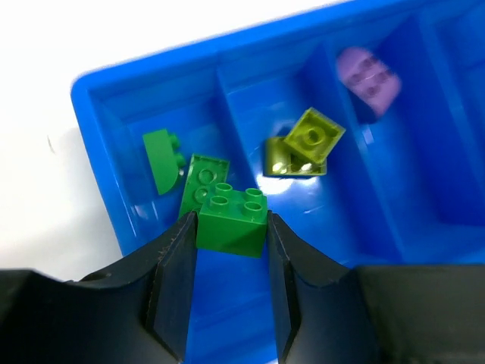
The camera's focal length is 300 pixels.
<question>Gripper needs clearance from the purple lego at [367, 77]. Right or left?
[1] left
[2] right</question>
<answer>1</answer>
<question>Does the purple lego at [367, 77] need to move down or up in the image so that it reaches the green brick at [233, 216]?
[1] up
[2] down</question>
<answer>2</answer>
<question>Is the purple lego at [367, 77] positioned on the right or on the left of the green brick at [233, 216], as seen in the image?
[1] left
[2] right</question>
<answer>2</answer>
